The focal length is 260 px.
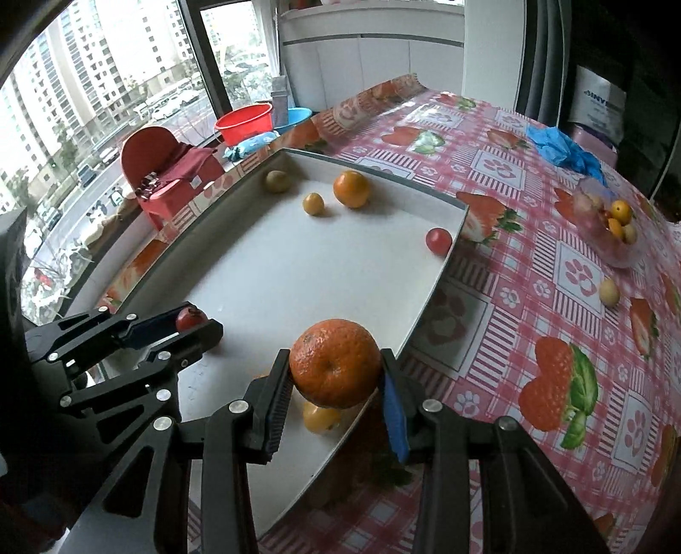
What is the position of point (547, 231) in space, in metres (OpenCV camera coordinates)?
(0.230, -0.065, 0.207)

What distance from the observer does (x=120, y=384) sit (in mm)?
84

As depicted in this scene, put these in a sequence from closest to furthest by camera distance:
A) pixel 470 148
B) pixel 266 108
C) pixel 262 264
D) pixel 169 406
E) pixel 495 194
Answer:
pixel 169 406 < pixel 262 264 < pixel 495 194 < pixel 470 148 < pixel 266 108

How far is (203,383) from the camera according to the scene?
0.17 meters

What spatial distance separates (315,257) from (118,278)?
0.20 meters

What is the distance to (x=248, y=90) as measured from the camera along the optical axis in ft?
4.68

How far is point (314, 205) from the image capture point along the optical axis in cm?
23.1

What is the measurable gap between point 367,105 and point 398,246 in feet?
1.04

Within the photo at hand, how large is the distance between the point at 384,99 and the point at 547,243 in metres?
0.38

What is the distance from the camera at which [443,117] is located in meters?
0.36

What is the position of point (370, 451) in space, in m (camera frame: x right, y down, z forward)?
(0.023, 0.099, 0.139)

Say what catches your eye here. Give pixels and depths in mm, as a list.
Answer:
- strawberry-print tablecloth (532,273): 185 mm
- orange (335,362): 96 mm

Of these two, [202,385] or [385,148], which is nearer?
[202,385]

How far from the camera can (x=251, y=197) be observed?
0.850 ft

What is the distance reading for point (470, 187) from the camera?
0.25 m

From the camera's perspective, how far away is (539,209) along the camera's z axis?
0.22 metres

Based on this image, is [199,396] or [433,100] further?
[433,100]

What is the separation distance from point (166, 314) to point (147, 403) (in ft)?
0.25
